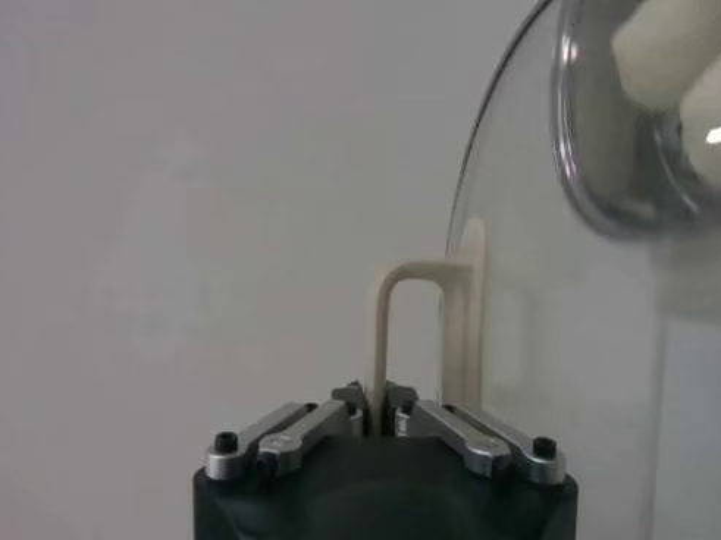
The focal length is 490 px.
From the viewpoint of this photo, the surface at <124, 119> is 55.1 centimetres away.
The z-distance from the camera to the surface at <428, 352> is 56.6 centimetres.
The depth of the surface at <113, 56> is 54.3 centimetres.
